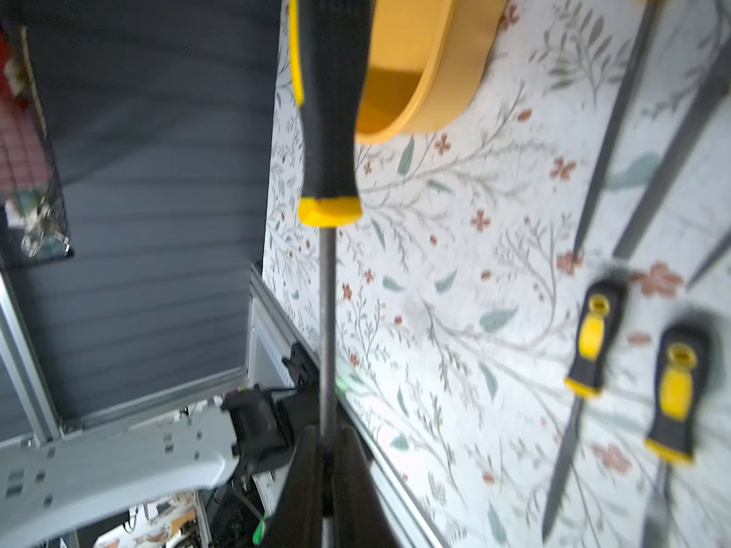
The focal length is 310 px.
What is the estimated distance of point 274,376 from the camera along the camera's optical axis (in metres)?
0.593

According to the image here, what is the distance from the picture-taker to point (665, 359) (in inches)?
6.13

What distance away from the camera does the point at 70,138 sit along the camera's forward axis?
34.7cm

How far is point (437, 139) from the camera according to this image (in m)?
0.245

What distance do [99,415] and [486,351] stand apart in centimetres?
72.0

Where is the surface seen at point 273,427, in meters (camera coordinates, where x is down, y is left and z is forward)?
(0.172, 0.112, 0.361)

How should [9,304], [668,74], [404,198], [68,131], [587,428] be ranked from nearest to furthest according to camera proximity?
[668,74]
[587,428]
[404,198]
[68,131]
[9,304]

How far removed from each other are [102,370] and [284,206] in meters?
0.450

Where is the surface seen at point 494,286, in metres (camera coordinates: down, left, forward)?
(0.008, -0.088, 0.227)

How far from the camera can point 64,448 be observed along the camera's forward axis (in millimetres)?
231

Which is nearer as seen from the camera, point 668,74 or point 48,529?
point 668,74

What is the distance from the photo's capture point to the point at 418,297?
11.07 inches

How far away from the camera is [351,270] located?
35.2cm

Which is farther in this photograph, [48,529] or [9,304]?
[9,304]

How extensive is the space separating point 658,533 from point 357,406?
260 millimetres

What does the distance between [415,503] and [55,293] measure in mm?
561

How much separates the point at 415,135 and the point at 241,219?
39.9 cm

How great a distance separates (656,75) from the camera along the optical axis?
6.10 inches

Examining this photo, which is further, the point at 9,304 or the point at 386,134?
the point at 9,304

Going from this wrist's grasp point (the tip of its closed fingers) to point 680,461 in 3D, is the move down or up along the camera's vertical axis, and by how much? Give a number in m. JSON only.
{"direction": "down", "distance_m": 0.032}

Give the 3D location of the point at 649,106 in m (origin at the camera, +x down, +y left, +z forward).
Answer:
(-0.073, -0.131, 0.158)

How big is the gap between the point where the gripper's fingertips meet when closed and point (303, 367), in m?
0.385

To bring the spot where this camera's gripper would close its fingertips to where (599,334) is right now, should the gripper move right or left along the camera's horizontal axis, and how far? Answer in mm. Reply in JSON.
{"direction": "right", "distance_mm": 129}

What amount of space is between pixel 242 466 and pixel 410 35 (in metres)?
0.419

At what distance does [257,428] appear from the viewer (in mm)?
348

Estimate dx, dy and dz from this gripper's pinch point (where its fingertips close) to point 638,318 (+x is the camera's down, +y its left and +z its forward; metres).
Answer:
(-0.028, -0.147, 0.077)

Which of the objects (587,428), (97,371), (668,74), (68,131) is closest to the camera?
(668,74)
